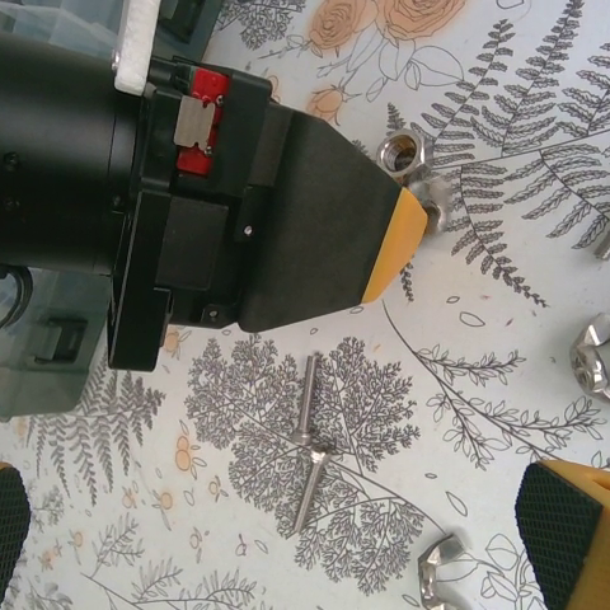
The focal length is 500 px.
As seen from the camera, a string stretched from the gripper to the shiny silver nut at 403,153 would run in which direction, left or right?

right

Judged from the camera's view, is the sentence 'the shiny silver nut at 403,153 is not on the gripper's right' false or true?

false

